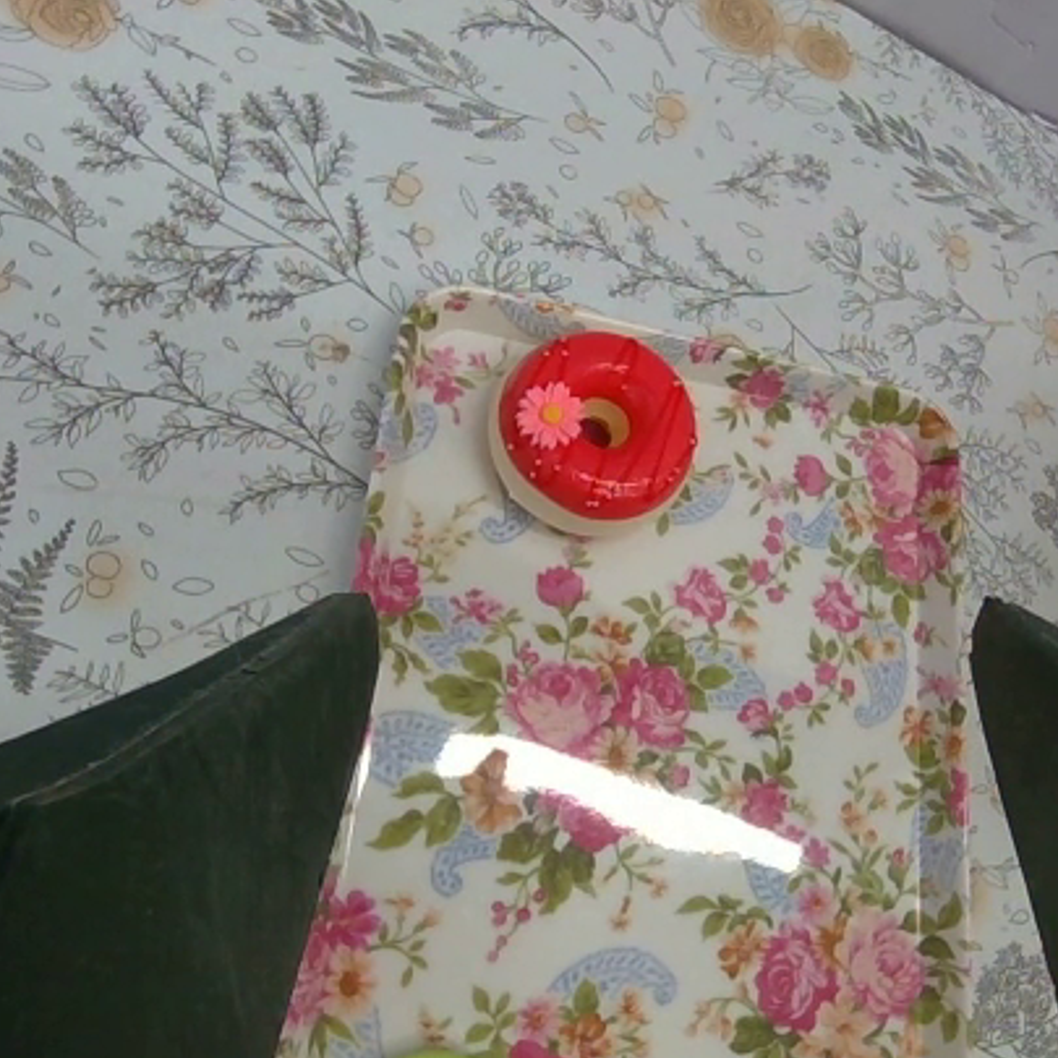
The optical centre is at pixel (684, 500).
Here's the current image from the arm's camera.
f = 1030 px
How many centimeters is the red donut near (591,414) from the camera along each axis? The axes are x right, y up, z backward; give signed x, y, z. (-3.0, 2.8, -32.8)
